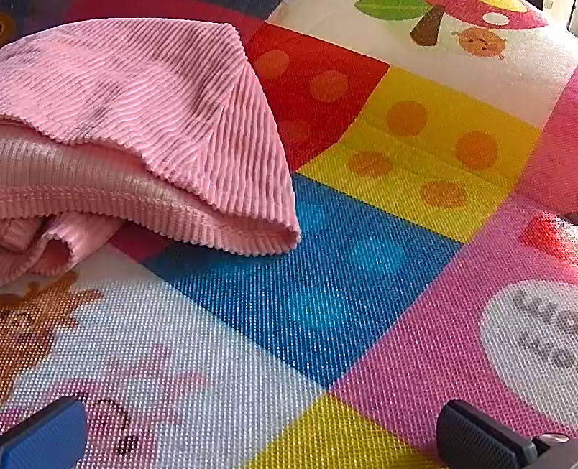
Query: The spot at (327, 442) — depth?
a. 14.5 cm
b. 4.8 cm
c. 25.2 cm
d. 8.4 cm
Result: a. 14.5 cm
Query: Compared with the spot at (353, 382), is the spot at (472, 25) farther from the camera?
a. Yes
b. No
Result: a. Yes
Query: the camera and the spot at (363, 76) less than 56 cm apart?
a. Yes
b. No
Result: a. Yes
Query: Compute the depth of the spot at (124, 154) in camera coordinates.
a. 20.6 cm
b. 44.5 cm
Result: a. 20.6 cm
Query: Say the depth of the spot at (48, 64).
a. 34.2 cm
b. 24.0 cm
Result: b. 24.0 cm
